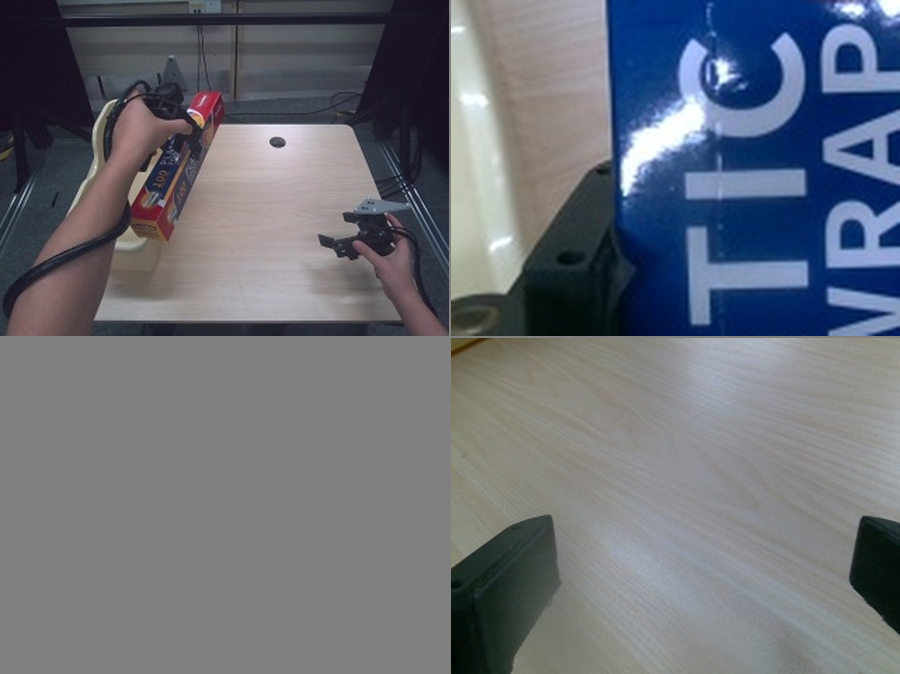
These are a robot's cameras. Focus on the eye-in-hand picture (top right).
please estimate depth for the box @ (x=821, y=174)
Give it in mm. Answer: The box @ (x=821, y=174) sits about 78 millimeters away.
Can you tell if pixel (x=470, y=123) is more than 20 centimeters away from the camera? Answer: Yes.
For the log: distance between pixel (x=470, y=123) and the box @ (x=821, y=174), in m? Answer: Somewhere around 0.282 meters.
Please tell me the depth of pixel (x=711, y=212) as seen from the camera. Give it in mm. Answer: It's roughly 80 millimeters from the lens.
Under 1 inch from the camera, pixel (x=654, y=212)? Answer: No.
